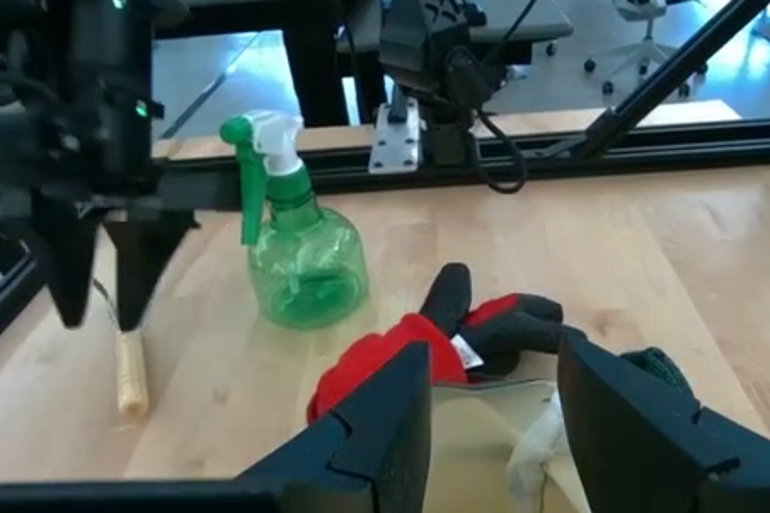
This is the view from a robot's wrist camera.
**Question:** to point at the pale wooden handle at column 133, row 397 how must the gripper move in left right and up down
[millimeters] Reply in plain English.
**Answer:** 204mm to the left and 145mm down to line up with the pale wooden handle at column 133, row 397.

**Question:** how far in front of the tool tip is the pale wooden handle at column 133, row 397, along the approach
[millimeters] Reply in plain English.
**Answer:** 200mm or so.

